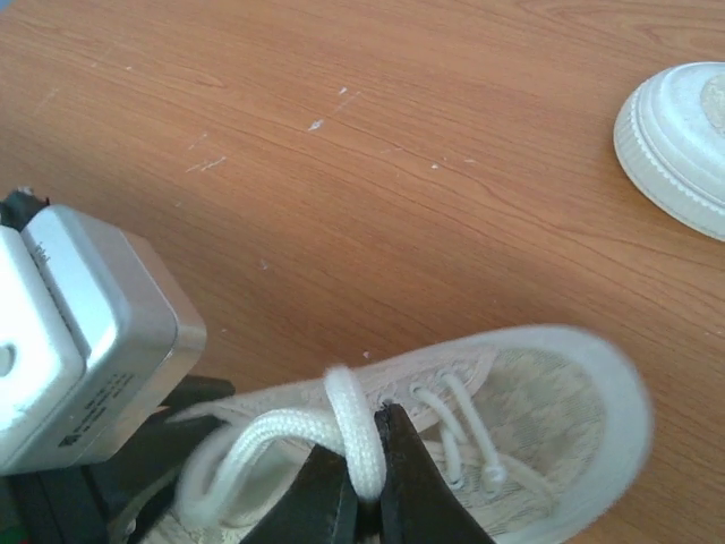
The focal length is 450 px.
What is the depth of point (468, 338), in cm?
25.1
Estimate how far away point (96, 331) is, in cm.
8.1
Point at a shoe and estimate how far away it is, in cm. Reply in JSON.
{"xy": [671, 124], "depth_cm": 24.4}
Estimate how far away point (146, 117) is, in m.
0.377
